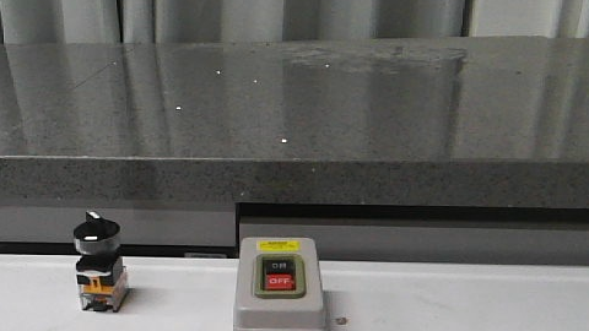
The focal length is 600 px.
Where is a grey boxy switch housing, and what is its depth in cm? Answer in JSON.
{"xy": [280, 320], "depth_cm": 37.6}
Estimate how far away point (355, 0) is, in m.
1.035
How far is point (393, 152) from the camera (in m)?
0.490
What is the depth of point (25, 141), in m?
0.551
